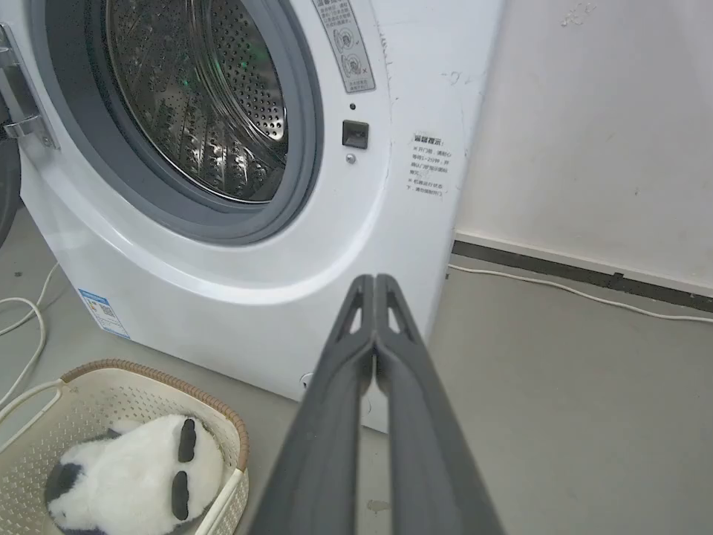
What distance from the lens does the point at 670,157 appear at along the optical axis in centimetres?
65.4

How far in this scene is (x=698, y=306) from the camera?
784mm

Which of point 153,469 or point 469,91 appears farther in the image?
point 153,469

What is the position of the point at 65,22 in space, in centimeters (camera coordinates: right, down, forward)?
(-31.1, -26.2, 37.4)

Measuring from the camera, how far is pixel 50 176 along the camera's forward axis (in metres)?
0.48

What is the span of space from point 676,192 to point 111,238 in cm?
100.2

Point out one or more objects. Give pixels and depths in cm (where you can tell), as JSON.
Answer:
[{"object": "plush toy", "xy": [130, 475], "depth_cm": 42.4}, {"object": "pale wall", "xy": [634, 112], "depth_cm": 63.5}, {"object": "white cord", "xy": [4, 334]}]

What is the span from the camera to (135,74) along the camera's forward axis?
46.8cm

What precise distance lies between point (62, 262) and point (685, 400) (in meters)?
1.13

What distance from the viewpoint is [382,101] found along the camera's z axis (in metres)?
0.28

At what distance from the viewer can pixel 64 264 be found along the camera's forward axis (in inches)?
23.63

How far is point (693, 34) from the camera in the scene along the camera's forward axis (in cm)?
54.1

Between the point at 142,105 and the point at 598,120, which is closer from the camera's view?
the point at 142,105

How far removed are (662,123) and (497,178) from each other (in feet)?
1.01

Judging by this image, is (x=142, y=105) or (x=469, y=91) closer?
(x=469, y=91)

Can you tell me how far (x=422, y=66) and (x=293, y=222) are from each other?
20.9 cm

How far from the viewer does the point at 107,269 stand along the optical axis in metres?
0.55

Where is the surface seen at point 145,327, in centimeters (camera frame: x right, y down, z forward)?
(-36.7, 10.3, 63.3)
